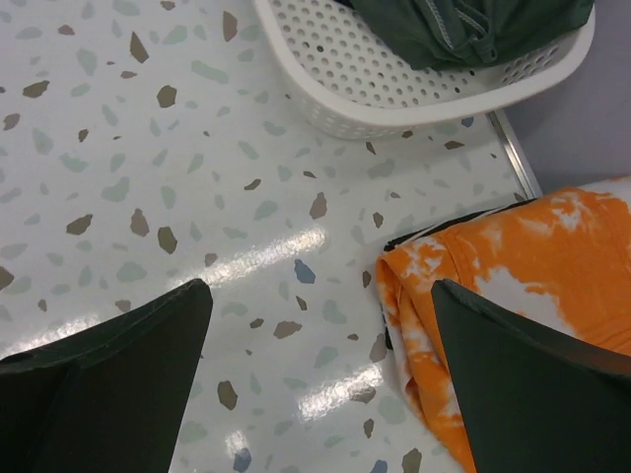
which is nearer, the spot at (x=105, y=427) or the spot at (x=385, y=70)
The spot at (x=105, y=427).
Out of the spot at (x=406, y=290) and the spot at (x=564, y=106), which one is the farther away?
The spot at (x=564, y=106).
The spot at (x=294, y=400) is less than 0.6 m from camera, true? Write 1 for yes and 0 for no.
1
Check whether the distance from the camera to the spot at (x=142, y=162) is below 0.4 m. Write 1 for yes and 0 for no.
1
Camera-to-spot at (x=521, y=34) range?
~0.299 m.
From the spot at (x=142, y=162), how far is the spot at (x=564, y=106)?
~0.357 m.
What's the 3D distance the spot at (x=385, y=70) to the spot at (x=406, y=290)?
~0.191 m.
